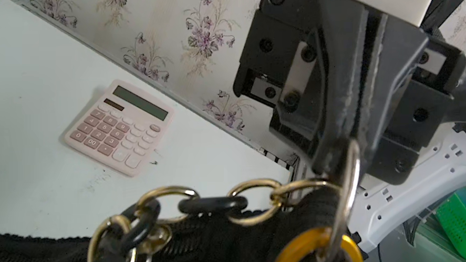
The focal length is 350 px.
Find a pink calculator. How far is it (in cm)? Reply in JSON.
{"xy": [117, 133], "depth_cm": 56.9}
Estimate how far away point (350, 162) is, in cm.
9.1
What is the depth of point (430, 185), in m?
0.45
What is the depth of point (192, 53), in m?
0.79
